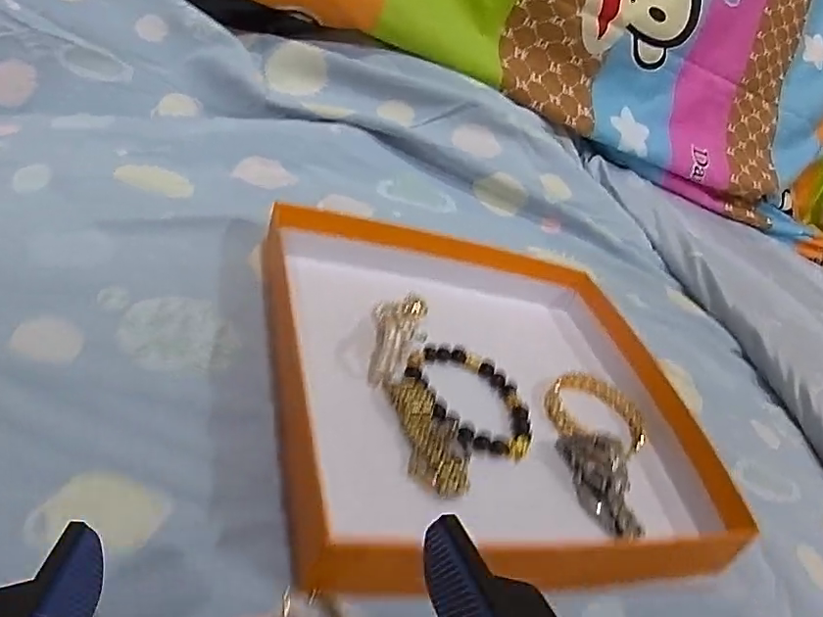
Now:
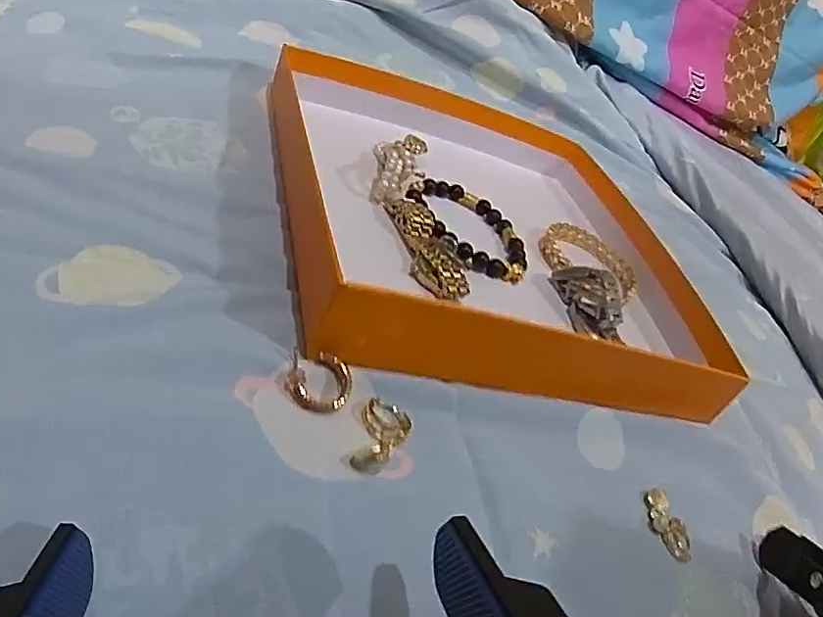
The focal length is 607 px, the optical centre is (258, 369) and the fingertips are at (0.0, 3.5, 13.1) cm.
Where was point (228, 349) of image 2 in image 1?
[220, 593]
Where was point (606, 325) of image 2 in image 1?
[614, 495]
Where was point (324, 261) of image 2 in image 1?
[314, 504]
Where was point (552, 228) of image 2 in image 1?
[558, 380]
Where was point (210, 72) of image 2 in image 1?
[200, 234]
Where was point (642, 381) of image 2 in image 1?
[645, 567]
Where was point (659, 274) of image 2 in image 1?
[669, 416]
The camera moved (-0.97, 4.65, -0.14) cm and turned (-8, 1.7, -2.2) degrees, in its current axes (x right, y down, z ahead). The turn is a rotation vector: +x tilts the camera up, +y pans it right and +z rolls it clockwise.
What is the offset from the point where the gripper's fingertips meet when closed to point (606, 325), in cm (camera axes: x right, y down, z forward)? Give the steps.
Match in image 1: (614, 495)
Lens distortion: too large to triangulate
Depth by eye ≈ 23.1 cm
Right of the camera ≈ 15.1 cm
Down from the camera ≈ -1.9 cm
Offset = (right, down, depth) − fingertips = (15.1, -1.9, 23.1) − (0.0, 3.5, 13.1) = (15.1, -5.4, 10.0) cm
If I closed now, would that point be between the fingertips? no
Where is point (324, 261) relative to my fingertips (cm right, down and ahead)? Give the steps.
Match in image 1: (314, 504)
Lens distortion: small
Without the rotation = (314, 504) rotated by (8, -1.7, 2.2) degrees = (291, 419)
Parallax in y = 419 − 261 = 158 px
Pixels from centre = 419 − 369 = 50 px
Depth = (focal length × move down − pixels from centre × move ahead) / parallax = (607 × 4.65 − 50 × (-0.14)) / 158 = (2822.55 − (-7)) / 158 = 2829.55 / 158 = 17.9 cm
Right of the camera = (x − centre x) × depth / focal length = (324 − 258) × 17.9 / 607 = 1.9 cm
Down from the camera = (y − centre y) × depth / focal length = (261 − 369) × 17.9 / 607 = -3.2 cm
Offset = (right, down, depth) − fingertips = (1.9, -3.2, 17.9) − (0.0, 3.5, 13.1) = (1.9, -6.7, 4.8) cm
If I closed now, would that point be between the fingertips? no
